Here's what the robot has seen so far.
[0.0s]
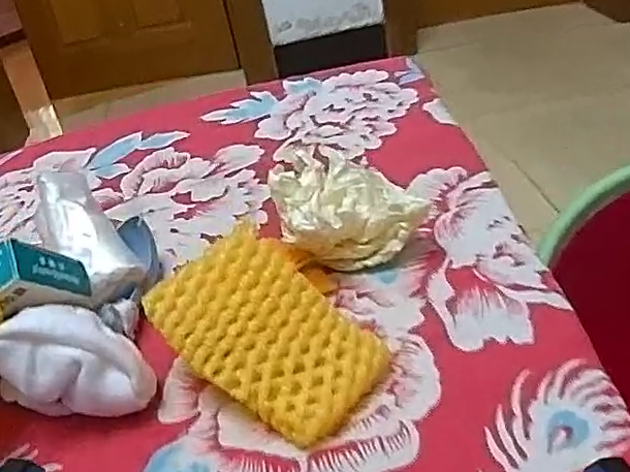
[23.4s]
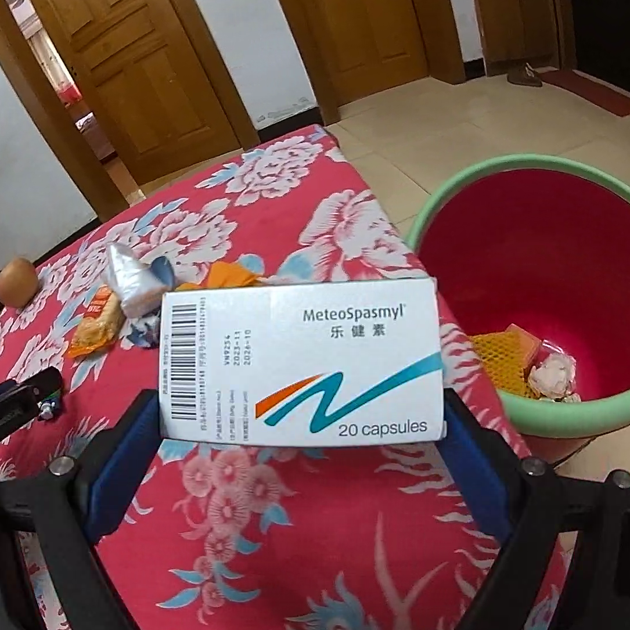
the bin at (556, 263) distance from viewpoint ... 30.8 cm
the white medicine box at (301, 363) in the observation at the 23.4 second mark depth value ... 9.8 cm
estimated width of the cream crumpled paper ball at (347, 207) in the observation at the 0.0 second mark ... 6.8 cm
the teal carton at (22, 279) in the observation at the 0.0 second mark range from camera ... 22.2 cm
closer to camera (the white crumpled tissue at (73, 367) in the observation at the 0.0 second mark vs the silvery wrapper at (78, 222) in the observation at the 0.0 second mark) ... the white crumpled tissue
